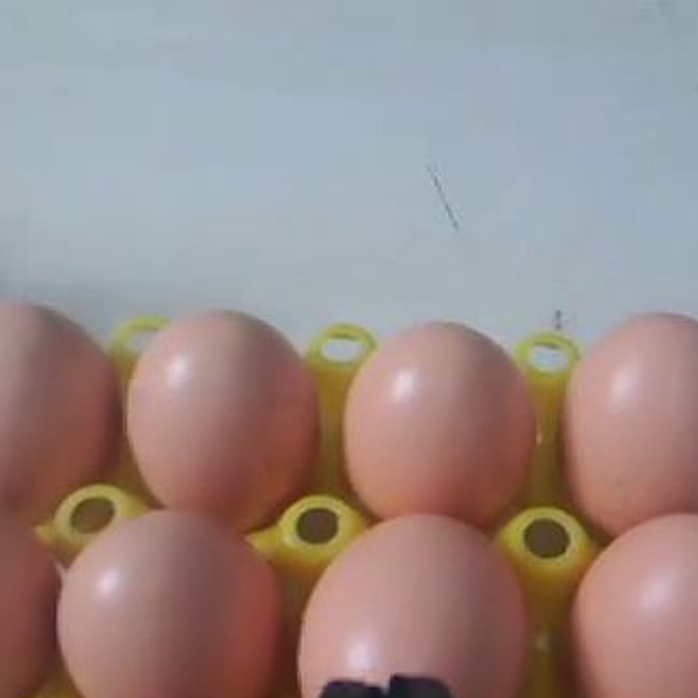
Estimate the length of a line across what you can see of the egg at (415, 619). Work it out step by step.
Real size ≈ 4.1 cm
Edge pixels: (311, 597), (528, 643)
Apparent size = √((528 − 311)² + (643 − 597)²) = 222 px
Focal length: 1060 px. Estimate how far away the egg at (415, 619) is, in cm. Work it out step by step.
Depth = focal length × real size / apparent size = 1060 × 4.1 / 222 = 19.6 cm
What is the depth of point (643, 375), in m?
0.215
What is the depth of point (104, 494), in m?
0.230
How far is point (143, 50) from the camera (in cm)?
37.0
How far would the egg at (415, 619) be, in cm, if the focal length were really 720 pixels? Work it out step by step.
Depth = focal length × real size / apparent size = 720 × 4.1 / 222 = 13.3 cm
